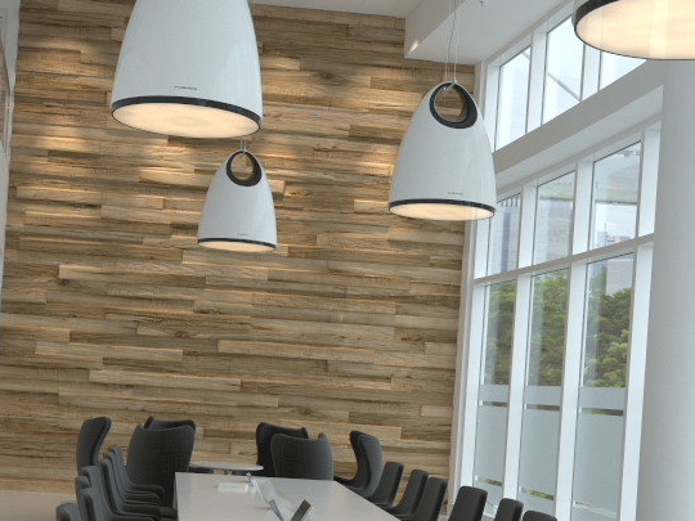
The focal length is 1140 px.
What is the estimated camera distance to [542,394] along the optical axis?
13211 millimetres

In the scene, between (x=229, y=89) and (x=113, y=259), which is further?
(x=113, y=259)

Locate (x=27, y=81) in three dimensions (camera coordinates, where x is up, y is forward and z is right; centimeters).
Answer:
(236, 1533, -424)

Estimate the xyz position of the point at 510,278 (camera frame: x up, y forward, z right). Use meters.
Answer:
(-0.23, 14.35, 2.02)

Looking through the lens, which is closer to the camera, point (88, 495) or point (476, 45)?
point (88, 495)

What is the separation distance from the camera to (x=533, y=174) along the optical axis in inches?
542

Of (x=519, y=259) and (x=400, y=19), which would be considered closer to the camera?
(x=519, y=259)

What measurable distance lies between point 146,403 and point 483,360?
14.9 ft

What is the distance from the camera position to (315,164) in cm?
1562

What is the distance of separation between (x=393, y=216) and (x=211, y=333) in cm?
293

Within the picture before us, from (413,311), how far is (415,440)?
175 cm

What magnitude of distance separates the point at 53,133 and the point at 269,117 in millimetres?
2879

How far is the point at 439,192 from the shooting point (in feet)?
29.5

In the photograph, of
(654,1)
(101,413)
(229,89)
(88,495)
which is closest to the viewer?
(654,1)

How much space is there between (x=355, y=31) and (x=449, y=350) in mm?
4501

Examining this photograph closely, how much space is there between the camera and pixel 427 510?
8.51 m

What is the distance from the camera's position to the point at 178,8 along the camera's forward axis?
641cm

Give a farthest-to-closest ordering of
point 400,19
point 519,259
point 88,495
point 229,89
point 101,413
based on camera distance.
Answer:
point 400,19 > point 101,413 > point 519,259 > point 229,89 > point 88,495

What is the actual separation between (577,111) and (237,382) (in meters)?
6.01

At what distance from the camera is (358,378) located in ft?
50.6

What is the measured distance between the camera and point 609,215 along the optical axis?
39.3ft

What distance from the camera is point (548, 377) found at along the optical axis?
515 inches

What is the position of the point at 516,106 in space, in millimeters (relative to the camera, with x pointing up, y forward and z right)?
(1953, 15017, 2159)
